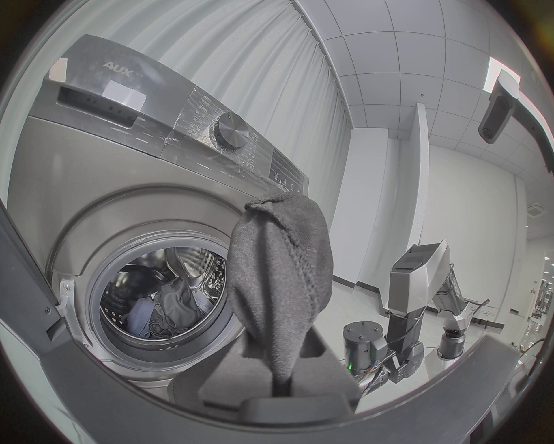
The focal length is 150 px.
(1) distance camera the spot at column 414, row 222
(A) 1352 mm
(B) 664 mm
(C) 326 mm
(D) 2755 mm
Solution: (A)
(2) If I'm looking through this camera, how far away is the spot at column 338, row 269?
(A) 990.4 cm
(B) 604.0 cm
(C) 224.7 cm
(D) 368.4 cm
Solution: (C)
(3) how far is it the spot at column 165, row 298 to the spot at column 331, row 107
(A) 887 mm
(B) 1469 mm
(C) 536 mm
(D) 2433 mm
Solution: (D)
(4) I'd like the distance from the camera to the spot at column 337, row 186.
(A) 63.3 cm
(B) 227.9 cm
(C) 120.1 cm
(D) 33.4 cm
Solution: (B)
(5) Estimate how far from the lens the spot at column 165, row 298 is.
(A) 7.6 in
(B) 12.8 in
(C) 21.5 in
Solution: (B)
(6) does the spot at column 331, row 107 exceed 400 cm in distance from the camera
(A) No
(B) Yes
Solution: (A)
